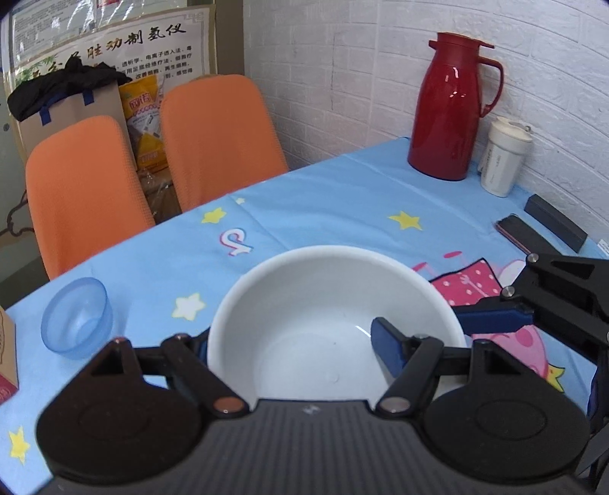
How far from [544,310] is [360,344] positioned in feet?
0.305

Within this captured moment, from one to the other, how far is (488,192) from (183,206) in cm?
76.4

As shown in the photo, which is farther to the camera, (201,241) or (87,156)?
(87,156)

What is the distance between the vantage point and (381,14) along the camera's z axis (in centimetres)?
49.9

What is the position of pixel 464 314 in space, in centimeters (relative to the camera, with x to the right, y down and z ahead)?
(7.8, 3.2, 13.2)

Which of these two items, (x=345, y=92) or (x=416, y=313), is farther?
(x=345, y=92)

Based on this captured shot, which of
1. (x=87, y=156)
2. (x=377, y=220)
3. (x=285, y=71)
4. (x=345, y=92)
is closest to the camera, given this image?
(x=377, y=220)

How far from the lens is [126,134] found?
76.1 centimetres

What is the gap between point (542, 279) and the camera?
10.2cm

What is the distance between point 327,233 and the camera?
0.365 metres

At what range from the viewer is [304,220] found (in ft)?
1.262

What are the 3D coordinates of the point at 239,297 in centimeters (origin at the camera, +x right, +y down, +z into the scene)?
(-3.0, 1.8, 11.1)

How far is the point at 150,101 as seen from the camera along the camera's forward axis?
2.779 feet

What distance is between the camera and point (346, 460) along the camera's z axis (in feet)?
0.141

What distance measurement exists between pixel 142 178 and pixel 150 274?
2.464 feet

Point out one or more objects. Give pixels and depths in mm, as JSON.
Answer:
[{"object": "white bowl", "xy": [305, 328], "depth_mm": 137}, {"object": "small blue bowl", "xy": [76, 320], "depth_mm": 240}, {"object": "blue table", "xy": [343, 198], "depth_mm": 427}, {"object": "red jug", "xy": [449, 110], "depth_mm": 420}]

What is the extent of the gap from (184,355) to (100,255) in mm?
360

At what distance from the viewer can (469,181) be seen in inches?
19.75
